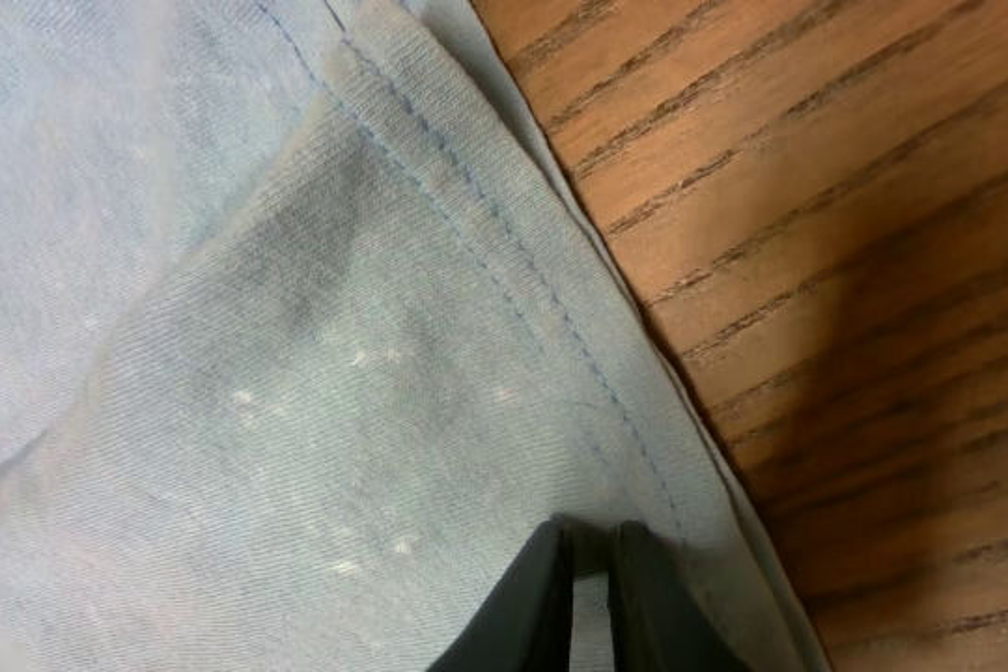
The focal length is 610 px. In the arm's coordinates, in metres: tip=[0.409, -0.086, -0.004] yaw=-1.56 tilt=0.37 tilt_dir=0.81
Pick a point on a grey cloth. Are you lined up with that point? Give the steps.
Grey cloth: pixel (335, 372)
Spot straight below the gripper: (591, 548)
Offset right in the picture ≈ -0.046 m
Offset up in the picture ≈ 0.026 m
Picture right, in the arm's axes = (cos(yaw), sin(yaw)) = (cos(-1.56), sin(-1.56)) = (0.011, -1.000)
Picture up, in the arm's axes = (-sin(yaw), cos(yaw)) = (1.000, 0.011)
Move = offset right × picture right + offset up × picture up = -0.046 × (0.011, -1.000) + 0.026 × (1.000, 0.011) = (0.025, 0.046) m
Target = tip + move = (0.409, -0.086) + (0.025, 0.046) = (0.434, -0.040) m
Length of the move = √(0.025² + 0.046²) = 0.052 m
Lined up (within 0.02 m)? 0.052 ≥ 0.02, so no
